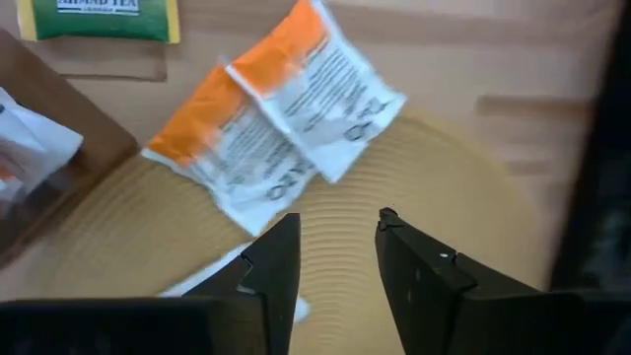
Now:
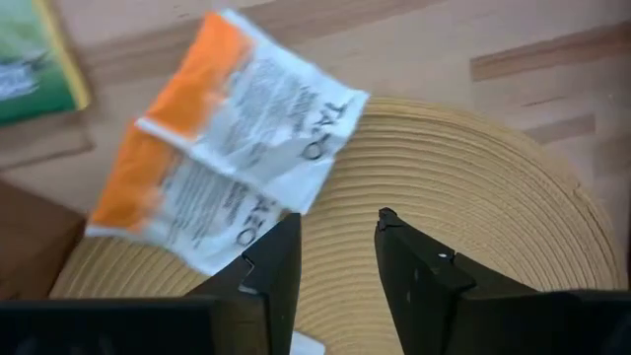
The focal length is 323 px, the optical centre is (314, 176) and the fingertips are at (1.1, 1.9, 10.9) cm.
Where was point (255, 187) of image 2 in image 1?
[300, 150]
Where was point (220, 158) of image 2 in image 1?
[282, 117]
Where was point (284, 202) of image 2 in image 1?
[320, 168]
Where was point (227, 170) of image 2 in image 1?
[285, 129]
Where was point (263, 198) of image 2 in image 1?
[302, 162]
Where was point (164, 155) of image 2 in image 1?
[234, 102]
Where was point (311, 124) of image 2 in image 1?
[358, 111]
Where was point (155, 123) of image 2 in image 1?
[238, 73]
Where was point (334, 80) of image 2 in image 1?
[382, 80]
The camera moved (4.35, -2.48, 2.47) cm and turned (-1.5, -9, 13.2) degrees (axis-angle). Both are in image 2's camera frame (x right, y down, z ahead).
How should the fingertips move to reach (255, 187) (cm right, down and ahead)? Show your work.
Same point in image 1: (300, 150)
Lens distortion: small
With the camera's turn undone = (300, 150) rotated by (1.5, 9, -13.2) degrees = (344, 139)
Parallax in x = 344 - 255 = 89 px
Pixels from centre = 344 - 314 = 30 px
Depth = (focal length * move right - pixels from centre * move ahead) / parallax = (323 * 4.35 - 30 * 2.47) / 89 = (1405.05 - 74.1) / 89 = 1330.95 / 89 = 15.0 cm
Right of the camera = (x - centre x) * depth / focal length = (255 - 314) * 15.0 / 323 = -2.7 cm
Down from the camera = (y - centre y) * depth / focal length = (187 - 176) * 15.0 / 323 = 0.5 cm
From the fingertips = (right, down, depth) - fingertips = (-2.7, 0.5, 15.0) - (1.1, 1.9, 10.9) = (-3.8, -1.4, 4.1) cm
Between the fingers? no
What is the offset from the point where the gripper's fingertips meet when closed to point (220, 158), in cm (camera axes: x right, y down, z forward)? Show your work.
Same point in image 1: (282, 117)
Lens distortion: small
With the camera's turn undone = (282, 117) rotated by (1.5, 9, -13.2) degrees = (319, 112)
Parallax in x = 319 - 220 = 99 px
Pixels from centre = 319 - 314 = 5 px
Depth = (focal length * move right - pixels from centre * move ahead) / parallax = (323 * 4.35 - 5 * 2.47) / 99 = (1405.05 - 12.35) / 99 = 1392.7 / 99 = 14.1 cm
Right of the camera = (x - centre x) * depth / focal length = (220 - 314) * 14.1 / 323 = -4.1 cm
Down from the camera = (y - centre y) * depth / focal length = (158 - 176) * 14.1 / 323 = -0.8 cm
From the fingertips = (right, down, depth) - fingertips = (-4.1, -0.8, 14.1) - (1.1, 1.9, 10.9) = (-5.2, -2.7, 3.2) cm
Between the fingers? no
